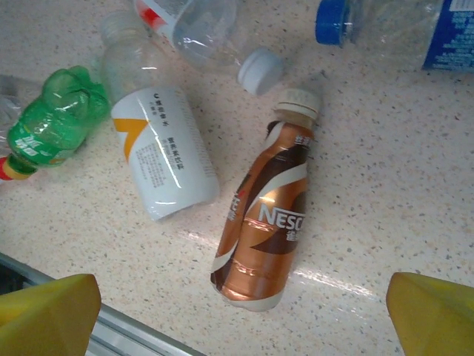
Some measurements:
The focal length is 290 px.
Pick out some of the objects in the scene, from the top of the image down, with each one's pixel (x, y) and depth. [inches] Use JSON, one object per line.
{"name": "clear bottle white cap", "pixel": [116, 24], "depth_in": 10.3}
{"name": "clear bottle blue cap", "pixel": [329, 28], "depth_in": 7.6}
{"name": "white labeled plastic bottle", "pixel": [401, 34], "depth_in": 8.1}
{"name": "white labeled plastic bottle", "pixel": [209, 35], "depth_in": 8.3}
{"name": "clear bottle white cap", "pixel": [263, 68], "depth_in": 8.0}
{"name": "clear bottle white cap", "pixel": [304, 101], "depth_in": 8.4}
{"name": "crushed green plastic bottle", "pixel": [69, 105], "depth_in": 10.8}
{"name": "white labeled plastic bottle", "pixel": [164, 147], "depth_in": 8.6}
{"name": "brown Nescafe bottle", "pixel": [252, 262], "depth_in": 8.0}

